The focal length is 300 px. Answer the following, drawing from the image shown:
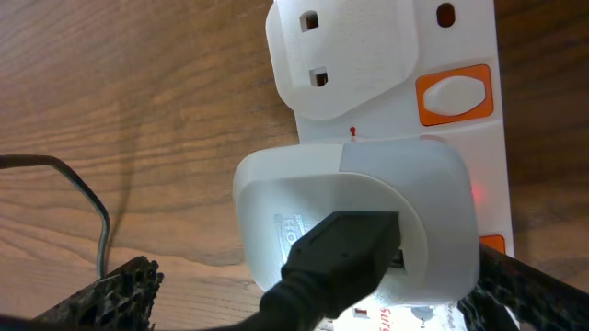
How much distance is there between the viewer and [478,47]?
8.6 cm

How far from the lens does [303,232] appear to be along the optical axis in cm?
8.1

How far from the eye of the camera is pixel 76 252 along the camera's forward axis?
24.8 cm

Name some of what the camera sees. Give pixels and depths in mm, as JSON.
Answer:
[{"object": "white plug block", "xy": [308, 195], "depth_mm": 78}]

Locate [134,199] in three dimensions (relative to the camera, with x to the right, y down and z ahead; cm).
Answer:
(-10.6, 2.4, 20.0)

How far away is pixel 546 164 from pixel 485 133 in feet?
0.11

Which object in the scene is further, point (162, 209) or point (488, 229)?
point (162, 209)

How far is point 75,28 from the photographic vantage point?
189mm

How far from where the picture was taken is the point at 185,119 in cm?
16.6

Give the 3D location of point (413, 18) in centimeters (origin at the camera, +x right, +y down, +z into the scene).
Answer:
(3.5, -4.2, 8.5)

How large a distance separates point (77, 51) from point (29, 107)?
8.0cm

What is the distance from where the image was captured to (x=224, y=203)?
0.550 feet

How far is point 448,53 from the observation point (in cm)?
8.7

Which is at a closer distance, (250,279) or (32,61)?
(250,279)

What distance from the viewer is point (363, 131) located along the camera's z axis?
0.10 m

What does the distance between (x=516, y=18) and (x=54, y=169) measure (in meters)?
0.30

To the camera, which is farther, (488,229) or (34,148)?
(34,148)

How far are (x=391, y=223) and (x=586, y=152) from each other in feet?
0.28
